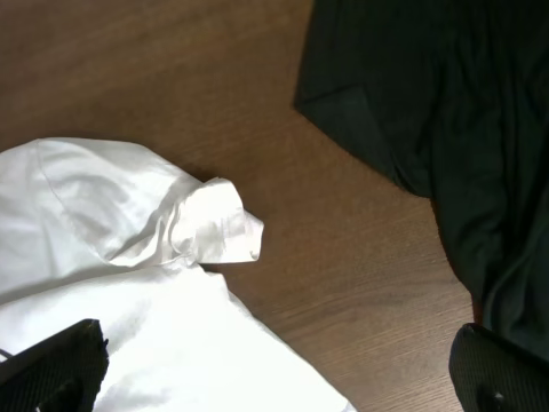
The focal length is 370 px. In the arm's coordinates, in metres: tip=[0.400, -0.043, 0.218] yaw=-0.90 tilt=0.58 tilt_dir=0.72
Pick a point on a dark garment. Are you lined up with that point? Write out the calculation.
Dark garment: at (480, 93)
Spot straight below the gripper: (287, 285)
Offset right in the picture ≈ 0.170 m
Offset up in the picture ≈ 0.165 m
Picture right, in the arm's axes = (cos(yaw), sin(yaw)) = (cos(-0.90), sin(-0.90)) = (0.622, -0.783)
Picture up, in the arm's axes = (-sin(yaw), cos(yaw)) = (0.783, 0.622)
Move = offset right × picture right + offset up × picture up = 0.170 × (0.622, -0.783) + 0.165 × (0.783, 0.622) = (0.235, -0.030) m
Goal = tip + move = (0.400, -0.043) + (0.235, -0.030) = (0.635, -0.073) m
Length of the move = √(0.235² + (-0.030)²) = 0.237 m
Lined up (within 0.02 m)? 0.237 ≥ 0.02, so no
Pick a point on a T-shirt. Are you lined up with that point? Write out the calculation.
T-shirt: at (71, 230)
Spot straight below the gripper: (287, 285)
Offset right in the picture ≈ -0.195 m
Offset up in the picture ≈ 0.046 m
Picture right, in the arm's axes = (cos(yaw), sin(yaw)) = (cos(-0.90), sin(-0.90)) = (0.622, -0.783)
Picture up, in the arm's axes = (-sin(yaw), cos(yaw)) = (0.783, 0.622)
Move = offset right × picture right + offset up × picture up = -0.195 × (0.622, -0.783) + 0.046 × (0.783, 0.622) = (-0.085, 0.181) m
Goal = tip + move = (0.400, -0.043) + (-0.085, 0.181) = (0.315, 0.138) m
Length of the move = √((-0.085)² + 0.181²) = 0.200 m
Lined up (within 0.02 m)? 0.200 ≥ 0.02, so no
